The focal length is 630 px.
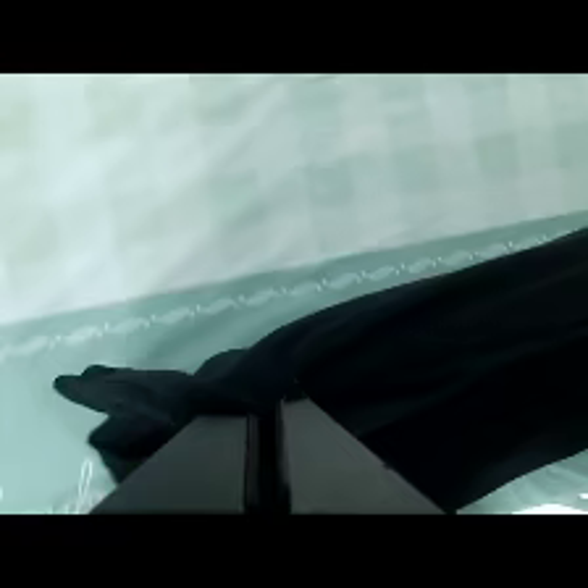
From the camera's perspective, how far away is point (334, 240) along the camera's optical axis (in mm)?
503

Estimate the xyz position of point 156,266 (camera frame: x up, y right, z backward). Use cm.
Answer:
(2.8, -8.8, -47.1)

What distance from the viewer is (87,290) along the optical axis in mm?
460

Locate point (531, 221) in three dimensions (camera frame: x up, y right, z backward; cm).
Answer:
(7.1, 22.2, -54.3)

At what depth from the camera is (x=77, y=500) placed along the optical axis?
45.3cm

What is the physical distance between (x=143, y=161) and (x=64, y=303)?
0.392ft

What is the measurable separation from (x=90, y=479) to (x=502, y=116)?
1.452 ft

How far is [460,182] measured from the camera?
52.7 centimetres

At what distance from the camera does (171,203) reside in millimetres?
474

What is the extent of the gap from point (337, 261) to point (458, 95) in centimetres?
17.5

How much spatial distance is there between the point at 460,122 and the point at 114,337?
33.1cm

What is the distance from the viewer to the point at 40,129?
454mm

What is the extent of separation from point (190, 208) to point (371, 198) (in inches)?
5.76

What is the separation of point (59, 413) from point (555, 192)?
1.461ft

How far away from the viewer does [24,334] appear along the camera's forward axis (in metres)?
0.450

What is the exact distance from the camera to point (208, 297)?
1.574 ft

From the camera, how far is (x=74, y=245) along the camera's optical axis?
459 millimetres

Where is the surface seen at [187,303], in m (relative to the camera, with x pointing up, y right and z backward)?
(0.001, -0.065, -0.476)
